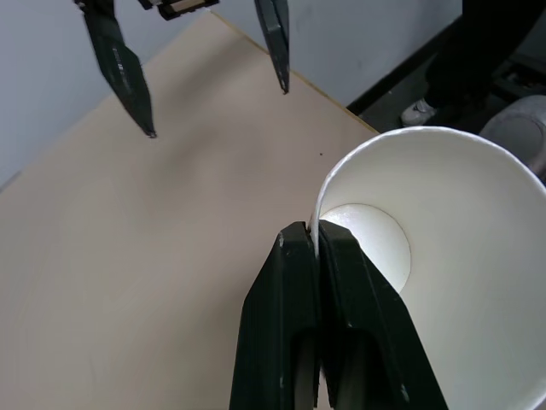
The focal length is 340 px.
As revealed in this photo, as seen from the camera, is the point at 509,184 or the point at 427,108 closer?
the point at 509,184

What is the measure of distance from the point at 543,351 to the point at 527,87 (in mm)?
1113

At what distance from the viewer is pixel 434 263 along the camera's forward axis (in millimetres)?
135

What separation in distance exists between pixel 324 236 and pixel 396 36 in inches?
40.96

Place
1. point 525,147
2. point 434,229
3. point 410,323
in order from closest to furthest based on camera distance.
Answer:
point 410,323, point 434,229, point 525,147

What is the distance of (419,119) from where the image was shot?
994 millimetres

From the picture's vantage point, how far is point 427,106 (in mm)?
988

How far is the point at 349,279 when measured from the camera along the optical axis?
0.066 metres

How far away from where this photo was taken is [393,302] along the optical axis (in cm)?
6.3

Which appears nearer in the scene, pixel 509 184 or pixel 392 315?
pixel 392 315

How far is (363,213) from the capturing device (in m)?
0.148

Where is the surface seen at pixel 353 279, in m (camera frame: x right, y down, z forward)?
(0.016, 0.014, 0.066)

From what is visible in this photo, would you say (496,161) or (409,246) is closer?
(496,161)

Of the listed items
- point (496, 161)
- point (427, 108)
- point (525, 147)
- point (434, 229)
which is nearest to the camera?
point (496, 161)

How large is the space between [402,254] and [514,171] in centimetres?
6.9

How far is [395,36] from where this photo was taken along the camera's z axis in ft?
3.065

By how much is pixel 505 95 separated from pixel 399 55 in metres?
0.317

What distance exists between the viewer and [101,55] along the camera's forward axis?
0.539 feet

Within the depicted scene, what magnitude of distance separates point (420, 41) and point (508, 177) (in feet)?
3.615

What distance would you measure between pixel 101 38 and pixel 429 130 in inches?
6.31

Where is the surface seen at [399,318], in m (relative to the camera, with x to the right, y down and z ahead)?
(0.023, 0.021, 0.061)

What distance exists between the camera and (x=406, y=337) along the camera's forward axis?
0.059 m

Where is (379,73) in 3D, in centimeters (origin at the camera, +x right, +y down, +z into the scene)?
(31.9, -40.2, 100.6)
